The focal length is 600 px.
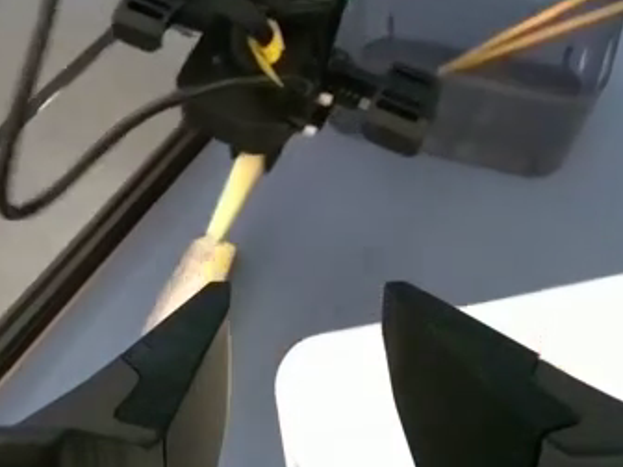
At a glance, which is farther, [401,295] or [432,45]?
[432,45]

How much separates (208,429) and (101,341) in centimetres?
32.7

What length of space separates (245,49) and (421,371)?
201 mm

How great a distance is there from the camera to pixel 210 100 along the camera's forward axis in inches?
10.34

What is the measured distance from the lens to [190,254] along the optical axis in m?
0.411

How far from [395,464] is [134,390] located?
0.939 feet

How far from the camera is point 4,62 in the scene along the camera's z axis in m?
1.984

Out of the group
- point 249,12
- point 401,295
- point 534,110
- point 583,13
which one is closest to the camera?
point 401,295

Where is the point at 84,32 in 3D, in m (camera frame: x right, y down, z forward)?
(-0.818, -0.723, 2.048)

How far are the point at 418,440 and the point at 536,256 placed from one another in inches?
12.82

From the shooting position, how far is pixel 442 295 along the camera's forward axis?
1.256ft

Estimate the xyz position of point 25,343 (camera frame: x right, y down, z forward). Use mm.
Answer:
(-188, 72, 379)

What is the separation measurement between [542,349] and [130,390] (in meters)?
0.313

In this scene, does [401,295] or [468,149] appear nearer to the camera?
[401,295]

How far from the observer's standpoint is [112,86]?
6.085 ft

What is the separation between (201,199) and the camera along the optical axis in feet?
1.455

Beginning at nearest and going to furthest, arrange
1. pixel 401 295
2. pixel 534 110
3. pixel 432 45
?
1. pixel 401 295
2. pixel 534 110
3. pixel 432 45

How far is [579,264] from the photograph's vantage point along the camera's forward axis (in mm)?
388

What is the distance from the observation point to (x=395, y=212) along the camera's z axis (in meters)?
0.422

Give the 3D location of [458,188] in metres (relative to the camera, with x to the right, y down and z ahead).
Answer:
(0.101, -0.032, 0.430)

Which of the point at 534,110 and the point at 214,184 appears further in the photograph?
the point at 214,184

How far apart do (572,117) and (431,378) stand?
12.95 inches

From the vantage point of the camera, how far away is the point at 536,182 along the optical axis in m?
0.426
